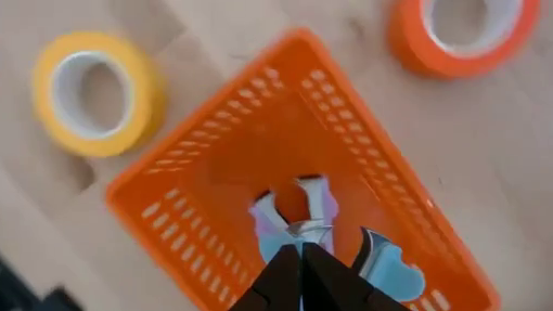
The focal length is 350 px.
(1) How much jaw opening does the yellow tape roll at (80, 50) require? Report lengths in cm. Reply in plain English.
Solution: The real width of the yellow tape roll at (80, 50) is roughly 6.5 centimetres.
(2) Let me check the distance from the orange basket at (285, 126) to the orange-red tape roll at (434, 59). Report lengths in cm. Reply in plain English.
Solution: Measured in 3D, the distance from the orange basket at (285, 126) to the orange-red tape roll at (434, 59) is 8.1 centimetres.
(3) Which is at a greater distance from the camera, the orange-red tape roll at (434, 59) or the orange basket? Reply in plain English.
Solution: Comparing how far the orange-red tape roll at (434, 59) and the orange basket are from the camera, the farther is the orange basket.
(4) How far into the scene is the yellow tape roll at (80, 50), counting from the camera? Report lengths in cm. Reply in plain English.
Solution: From the viewpoint of this photo, the yellow tape roll at (80, 50) is 17.4 centimetres away.
